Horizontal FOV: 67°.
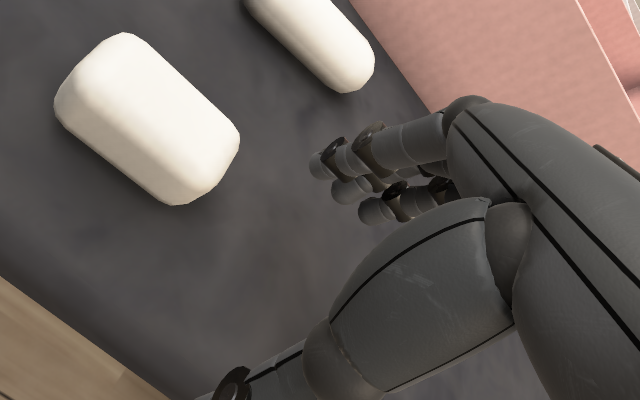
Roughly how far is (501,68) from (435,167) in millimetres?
218

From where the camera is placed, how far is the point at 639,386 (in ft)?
0.18

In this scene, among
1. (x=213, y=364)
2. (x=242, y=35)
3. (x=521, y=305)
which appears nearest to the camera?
(x=521, y=305)

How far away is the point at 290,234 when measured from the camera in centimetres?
23.4

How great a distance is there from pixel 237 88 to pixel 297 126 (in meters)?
0.04

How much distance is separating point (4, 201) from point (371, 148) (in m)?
0.12

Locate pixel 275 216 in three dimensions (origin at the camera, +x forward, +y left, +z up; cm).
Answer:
(23.1, 2.1, -0.8)

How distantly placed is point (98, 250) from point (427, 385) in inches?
7.66

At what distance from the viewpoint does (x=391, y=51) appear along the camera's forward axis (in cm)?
35.5

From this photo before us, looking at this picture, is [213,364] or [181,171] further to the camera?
[213,364]

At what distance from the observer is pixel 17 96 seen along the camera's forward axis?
0.16 metres

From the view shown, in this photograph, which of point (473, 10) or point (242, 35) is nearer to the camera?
point (242, 35)

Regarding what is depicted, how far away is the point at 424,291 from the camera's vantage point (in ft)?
0.26

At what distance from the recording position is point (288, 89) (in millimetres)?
266

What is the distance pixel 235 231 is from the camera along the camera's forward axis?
21.1cm

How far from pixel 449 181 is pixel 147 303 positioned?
0.376 feet

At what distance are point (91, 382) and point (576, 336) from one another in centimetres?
90.5

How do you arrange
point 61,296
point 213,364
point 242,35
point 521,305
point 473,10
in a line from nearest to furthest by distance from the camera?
point 521,305 < point 61,296 < point 213,364 < point 242,35 < point 473,10

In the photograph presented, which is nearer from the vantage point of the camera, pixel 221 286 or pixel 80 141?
pixel 80 141

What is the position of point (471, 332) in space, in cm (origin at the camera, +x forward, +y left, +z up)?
(7.8, -2.4, -2.1)

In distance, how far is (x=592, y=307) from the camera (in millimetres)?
61

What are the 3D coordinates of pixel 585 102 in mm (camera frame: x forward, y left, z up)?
(331, -181, 66)

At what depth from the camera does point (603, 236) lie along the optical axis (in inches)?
2.58
